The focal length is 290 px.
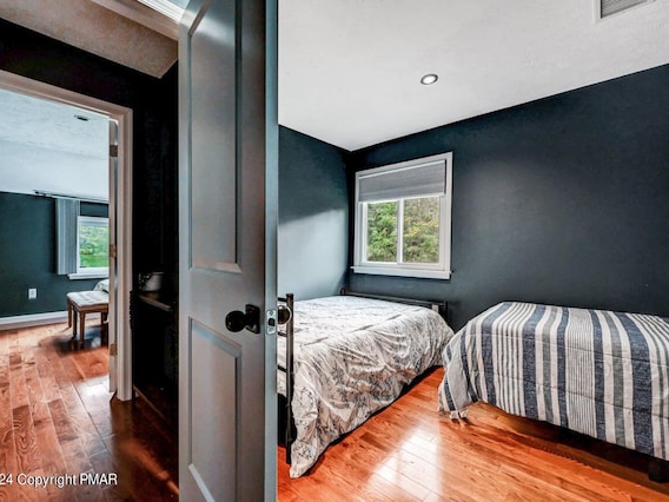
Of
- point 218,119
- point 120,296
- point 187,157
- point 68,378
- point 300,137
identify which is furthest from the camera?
point 300,137

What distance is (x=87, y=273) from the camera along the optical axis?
4935 millimetres

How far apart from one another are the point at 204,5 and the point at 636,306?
3.06 meters

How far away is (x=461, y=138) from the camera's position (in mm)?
2802

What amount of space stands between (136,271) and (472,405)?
258 cm

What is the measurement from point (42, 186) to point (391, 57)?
17.0 ft

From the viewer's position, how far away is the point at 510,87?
2.22 meters

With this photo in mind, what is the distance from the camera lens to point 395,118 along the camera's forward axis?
279cm

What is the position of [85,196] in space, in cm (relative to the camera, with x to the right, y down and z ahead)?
(-396, -88, 480)

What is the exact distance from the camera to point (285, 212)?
3048 mm

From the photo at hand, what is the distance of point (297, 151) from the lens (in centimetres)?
315

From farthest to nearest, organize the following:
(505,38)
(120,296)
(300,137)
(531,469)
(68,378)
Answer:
(300,137), (68,378), (120,296), (505,38), (531,469)

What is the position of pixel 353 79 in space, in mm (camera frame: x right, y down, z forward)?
(154, -1299, 2186)

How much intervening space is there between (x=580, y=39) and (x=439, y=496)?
103 inches

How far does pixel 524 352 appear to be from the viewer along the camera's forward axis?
1.61 meters

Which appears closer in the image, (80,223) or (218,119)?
(218,119)

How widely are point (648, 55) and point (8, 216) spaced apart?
710cm

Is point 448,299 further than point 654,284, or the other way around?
point 448,299

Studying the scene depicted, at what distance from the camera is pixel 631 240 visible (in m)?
2.01

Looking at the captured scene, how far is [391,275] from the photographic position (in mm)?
3316

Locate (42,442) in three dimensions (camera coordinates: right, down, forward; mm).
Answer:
(-1583, 1042, 1650)

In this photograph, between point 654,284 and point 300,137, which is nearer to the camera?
point 654,284

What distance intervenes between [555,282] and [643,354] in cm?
108
